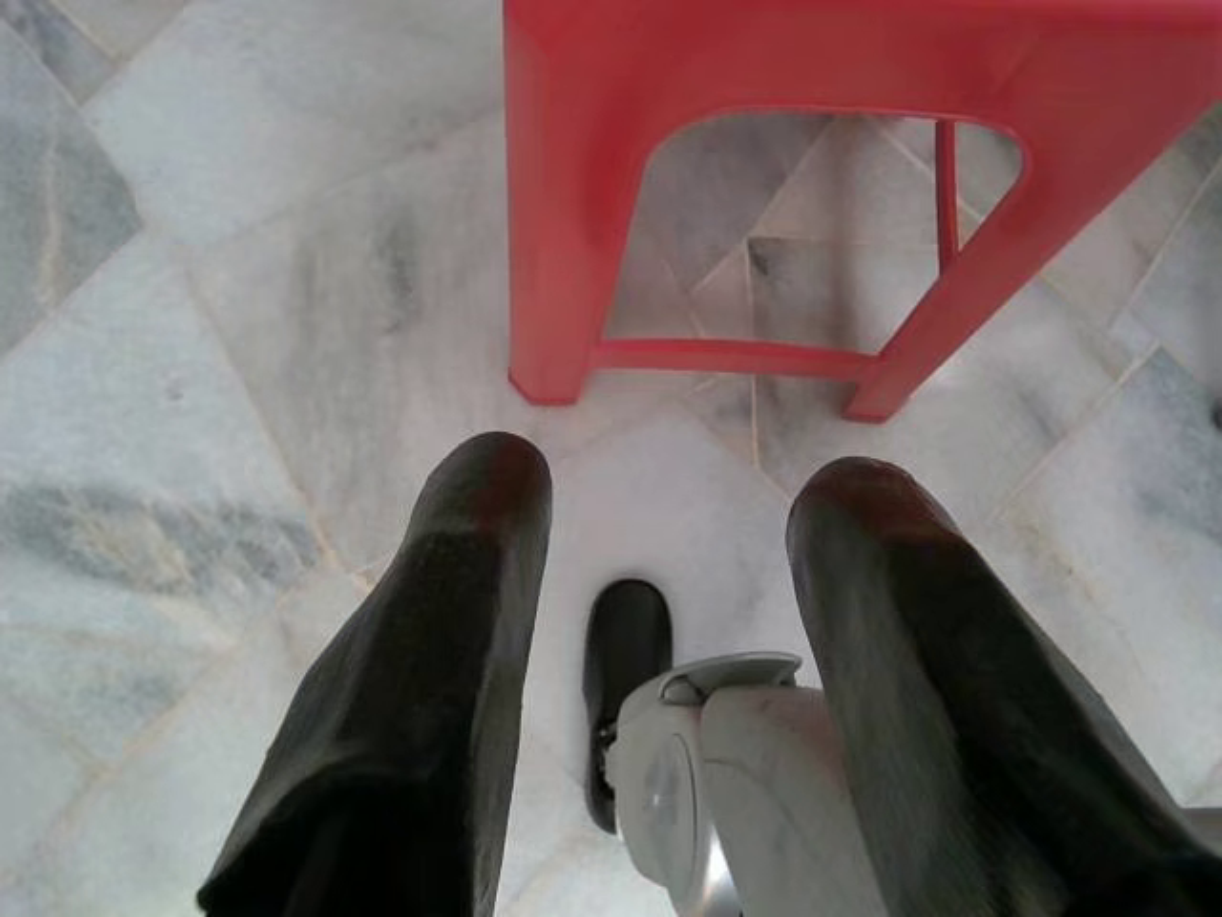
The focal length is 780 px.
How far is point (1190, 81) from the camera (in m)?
0.268
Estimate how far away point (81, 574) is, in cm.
64.6
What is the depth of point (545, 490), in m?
0.122
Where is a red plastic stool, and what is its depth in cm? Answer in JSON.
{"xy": [1093, 81], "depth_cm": 26.5}
